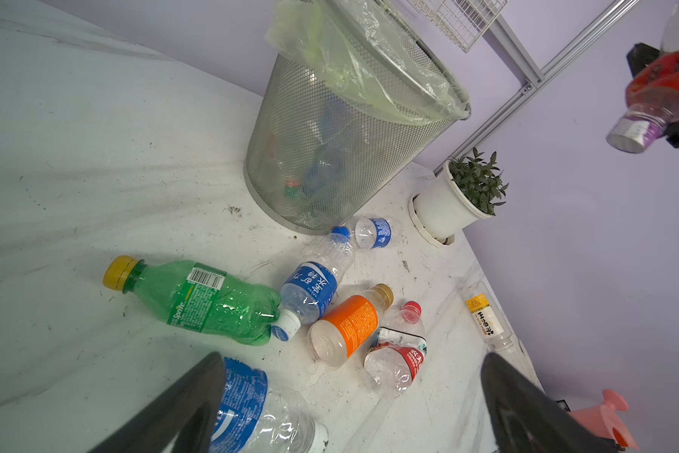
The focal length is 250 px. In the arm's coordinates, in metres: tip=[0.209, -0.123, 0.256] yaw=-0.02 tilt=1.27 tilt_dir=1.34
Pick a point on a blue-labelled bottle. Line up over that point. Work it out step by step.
Blue-labelled bottle: at (310, 287)
Spot straight below the gripper: (206, 436)
Error right in the picture: about 0.059 m
Error up in the picture: about 0.136 m
Picture right, in the arm's axes = (cos(yaw), sin(yaw)) = (cos(-0.02), sin(-0.02)) = (1.000, -0.020)
Picture up, in the arm's axes = (-sin(yaw), cos(yaw)) = (0.020, 1.000)
Move = error right * picture right + error up * picture up = 0.059 * (1.000, -0.020) + 0.136 * (0.020, 1.000) = (0.062, 0.135) m
Target = tip + move = (0.209, -0.123) + (0.062, 0.135) = (0.271, 0.012) m
Distance to move = sqrt(0.062^2 + 0.135^2) = 0.149 m
Lined up before moving (within 0.02 m)? 0.149 >= 0.02, so no
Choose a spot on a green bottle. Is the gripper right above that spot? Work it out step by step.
Green bottle: at (200, 299)
Spot straight below the gripper: (206, 436)
Error right in the picture: about -0.051 m
Error up in the picture: about 0.091 m
Picture right, in the arm's axes = (cos(yaw), sin(yaw)) = (cos(-0.02), sin(-0.02)) = (1.000, -0.020)
Picture up, in the arm's axes = (-sin(yaw), cos(yaw)) = (0.020, 1.000)
Move = error right * picture right + error up * picture up = -0.051 * (1.000, -0.020) + 0.091 * (0.020, 1.000) = (-0.049, 0.092) m
Target = tip + move = (0.209, -0.123) + (-0.049, 0.092) = (0.160, -0.031) m
Distance to move = sqrt((-0.049)^2 + 0.092^2) = 0.104 m
Lined up (within 0.02 m)? 0.104 >= 0.02, so no
